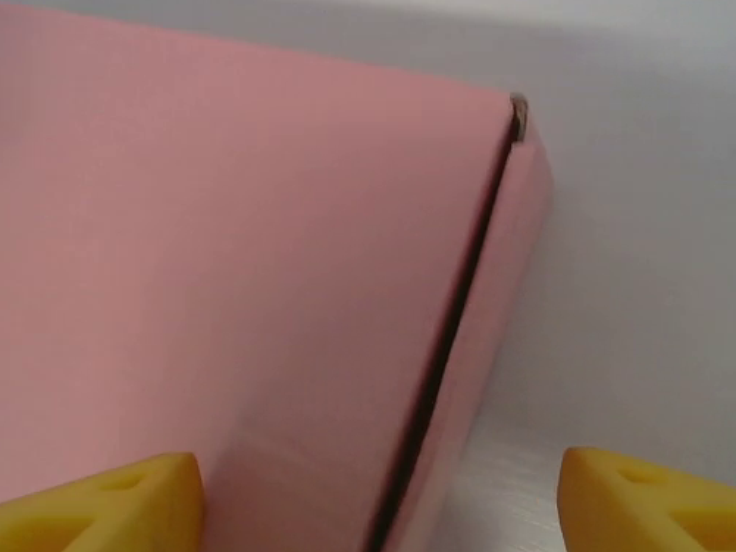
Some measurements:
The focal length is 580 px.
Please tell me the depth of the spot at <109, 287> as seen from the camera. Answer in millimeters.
The camera sees the spot at <109, 287> at a depth of 112 mm.
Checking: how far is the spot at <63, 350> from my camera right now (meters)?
From the viewpoint of this photo, the spot at <63, 350> is 0.114 m away.
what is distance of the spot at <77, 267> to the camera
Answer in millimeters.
The spot at <77, 267> lies at roughly 116 mm from the camera.
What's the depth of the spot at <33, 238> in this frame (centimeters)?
The z-distance from the camera to the spot at <33, 238> is 12.1 cm.
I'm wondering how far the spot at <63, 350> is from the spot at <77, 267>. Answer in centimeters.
The distance separating the spot at <77, 267> and the spot at <63, 350> is roughly 1.6 cm.
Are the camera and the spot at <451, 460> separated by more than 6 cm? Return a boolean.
True
